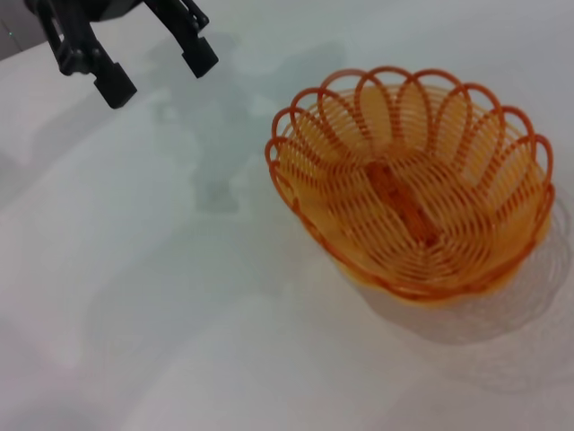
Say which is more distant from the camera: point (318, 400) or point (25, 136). Point (25, 136)
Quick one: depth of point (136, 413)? Around 284 millimeters
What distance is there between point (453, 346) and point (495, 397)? Around 31 millimeters
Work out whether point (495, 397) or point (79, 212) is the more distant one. Point (79, 212)
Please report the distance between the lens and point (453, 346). Around 276 millimeters
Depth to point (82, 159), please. Around 462 millimeters
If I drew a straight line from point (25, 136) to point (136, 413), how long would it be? Around 330 millimeters
